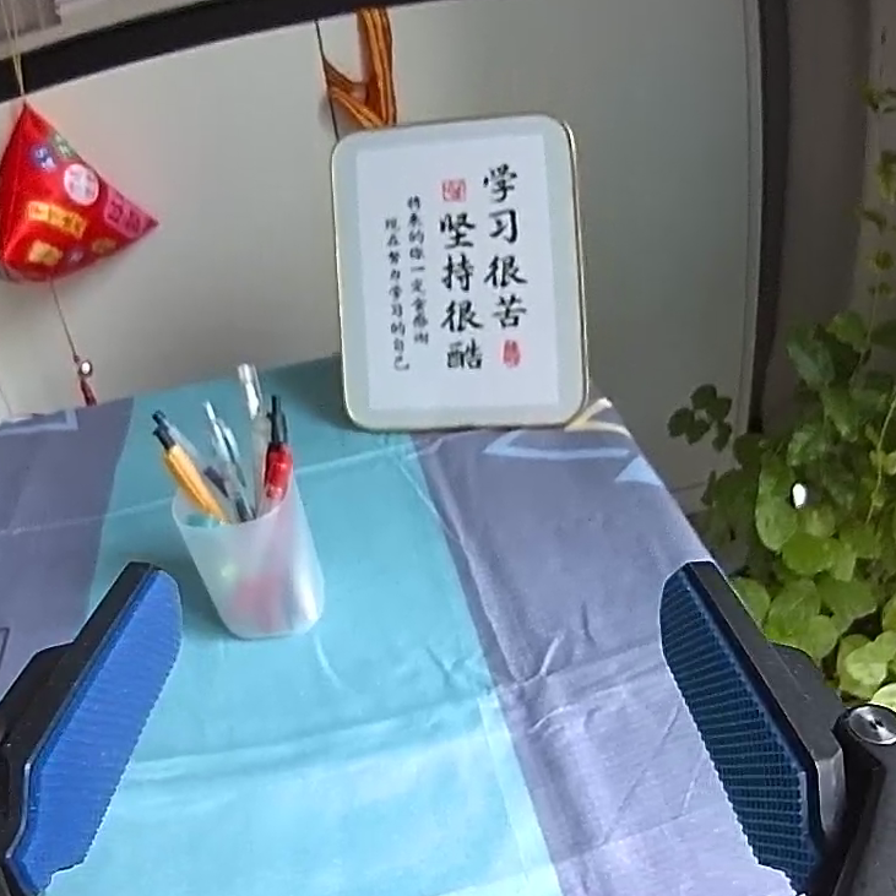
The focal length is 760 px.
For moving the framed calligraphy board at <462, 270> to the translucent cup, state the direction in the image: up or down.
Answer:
down
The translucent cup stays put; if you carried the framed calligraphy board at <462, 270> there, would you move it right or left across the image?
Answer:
left
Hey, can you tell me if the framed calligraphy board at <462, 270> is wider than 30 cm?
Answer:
no
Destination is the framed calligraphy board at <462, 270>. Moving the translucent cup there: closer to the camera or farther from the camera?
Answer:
farther
